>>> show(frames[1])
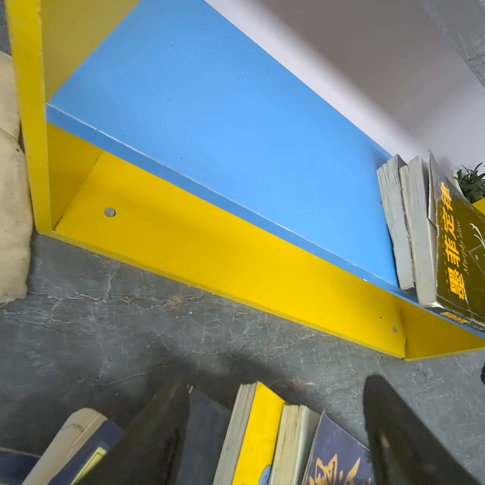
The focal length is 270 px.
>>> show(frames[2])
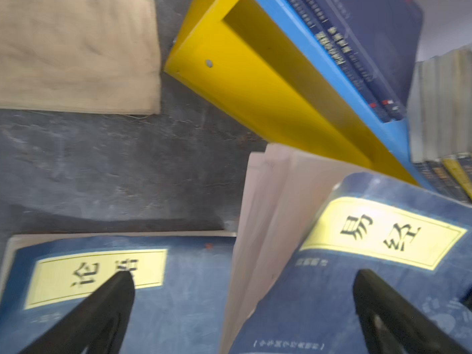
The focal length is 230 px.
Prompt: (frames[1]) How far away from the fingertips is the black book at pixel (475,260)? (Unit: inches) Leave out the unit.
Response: 11.2

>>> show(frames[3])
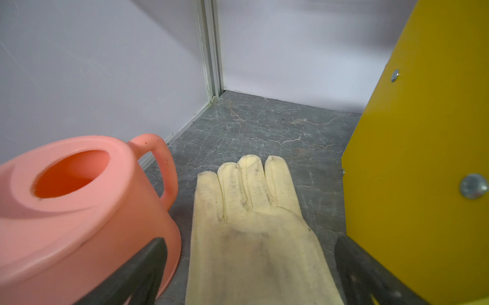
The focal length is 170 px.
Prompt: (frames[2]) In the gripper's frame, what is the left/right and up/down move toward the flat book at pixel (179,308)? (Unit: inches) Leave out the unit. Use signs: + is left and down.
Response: 2.1, 4.8

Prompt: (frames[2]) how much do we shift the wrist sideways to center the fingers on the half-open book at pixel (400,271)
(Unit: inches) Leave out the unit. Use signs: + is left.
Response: -3.6

